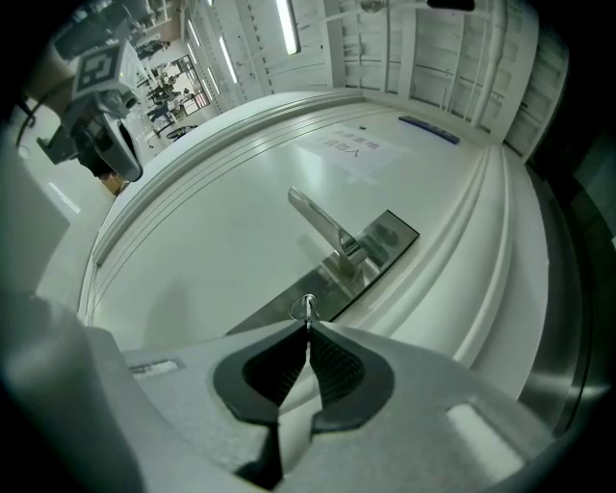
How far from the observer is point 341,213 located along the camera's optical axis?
24.4 centimetres

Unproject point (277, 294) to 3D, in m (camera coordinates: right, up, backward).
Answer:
(-0.043, -0.067, -0.190)

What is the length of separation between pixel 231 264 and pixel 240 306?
0.07m

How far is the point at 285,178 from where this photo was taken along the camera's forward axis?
1.054 ft

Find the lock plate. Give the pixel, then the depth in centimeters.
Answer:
[386,242], 20.0 centimeters

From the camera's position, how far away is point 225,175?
15.22 inches

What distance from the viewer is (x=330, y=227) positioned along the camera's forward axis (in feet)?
0.51

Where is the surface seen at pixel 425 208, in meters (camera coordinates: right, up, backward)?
(0.218, 0.068, -0.224)

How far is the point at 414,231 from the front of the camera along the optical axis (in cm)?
20.2

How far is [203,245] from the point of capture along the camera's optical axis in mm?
257

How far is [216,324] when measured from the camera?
17.8cm

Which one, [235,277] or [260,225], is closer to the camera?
[235,277]

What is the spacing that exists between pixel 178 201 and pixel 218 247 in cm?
33.2

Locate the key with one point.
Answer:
(308, 308)

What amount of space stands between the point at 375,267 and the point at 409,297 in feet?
0.19

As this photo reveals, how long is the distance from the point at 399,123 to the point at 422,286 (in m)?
0.72

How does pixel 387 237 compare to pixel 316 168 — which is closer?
pixel 387 237

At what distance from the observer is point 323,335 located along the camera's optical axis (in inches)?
3.23

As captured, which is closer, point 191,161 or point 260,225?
point 260,225
